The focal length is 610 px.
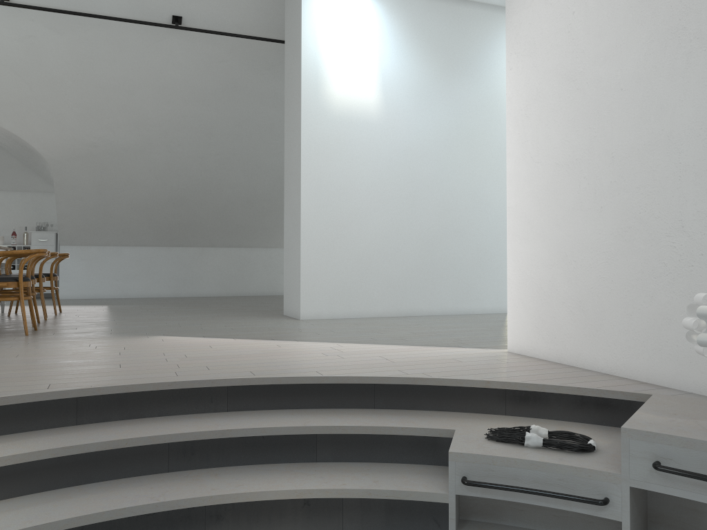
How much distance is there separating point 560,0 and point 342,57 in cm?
345

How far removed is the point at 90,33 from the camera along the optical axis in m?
7.48

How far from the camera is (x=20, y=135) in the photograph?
27.7 feet

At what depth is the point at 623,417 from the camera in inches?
114

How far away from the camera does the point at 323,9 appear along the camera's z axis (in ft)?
22.3

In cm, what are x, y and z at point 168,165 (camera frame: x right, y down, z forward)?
(-286, -126, 947)

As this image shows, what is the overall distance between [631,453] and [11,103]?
27.5ft

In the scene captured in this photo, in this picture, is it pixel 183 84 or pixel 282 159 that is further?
pixel 282 159

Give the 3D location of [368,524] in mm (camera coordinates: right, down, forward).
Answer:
(62, 1171, 2576)

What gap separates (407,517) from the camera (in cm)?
256

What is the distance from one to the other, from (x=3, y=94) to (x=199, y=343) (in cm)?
539

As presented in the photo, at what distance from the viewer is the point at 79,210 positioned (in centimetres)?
983

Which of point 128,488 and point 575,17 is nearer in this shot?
point 128,488

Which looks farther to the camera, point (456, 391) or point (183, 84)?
point (183, 84)

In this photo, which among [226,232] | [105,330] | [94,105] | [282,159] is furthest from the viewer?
[226,232]

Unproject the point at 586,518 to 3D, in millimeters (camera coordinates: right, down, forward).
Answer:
(951, 1111, 2498)

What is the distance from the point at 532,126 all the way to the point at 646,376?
67.9 inches

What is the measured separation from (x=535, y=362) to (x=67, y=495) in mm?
2622

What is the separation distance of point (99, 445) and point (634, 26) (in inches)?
131

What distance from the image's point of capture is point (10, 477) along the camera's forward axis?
2.47 metres

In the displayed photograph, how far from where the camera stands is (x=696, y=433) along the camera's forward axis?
2178 mm

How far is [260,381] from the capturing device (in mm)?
3245

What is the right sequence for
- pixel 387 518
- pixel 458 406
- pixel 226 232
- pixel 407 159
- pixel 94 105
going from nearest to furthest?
pixel 387 518, pixel 458 406, pixel 407 159, pixel 94 105, pixel 226 232
